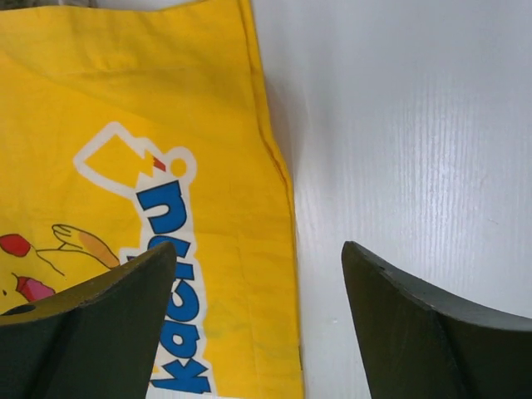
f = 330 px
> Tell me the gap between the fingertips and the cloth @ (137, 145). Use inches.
7.0 inches.
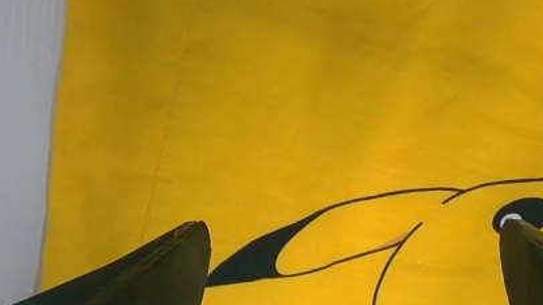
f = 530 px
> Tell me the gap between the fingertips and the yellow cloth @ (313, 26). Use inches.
3.7 inches.
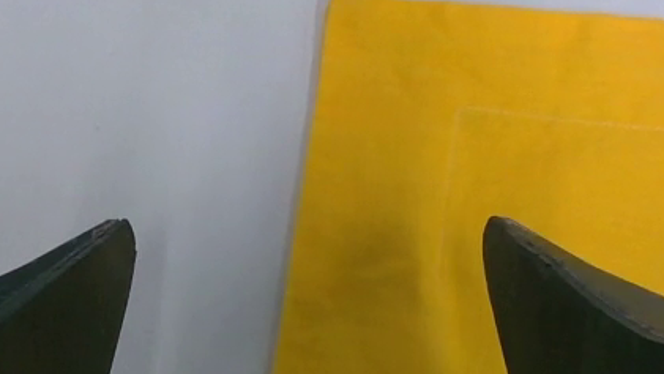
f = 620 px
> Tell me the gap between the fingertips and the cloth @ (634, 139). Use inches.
4.8 inches.
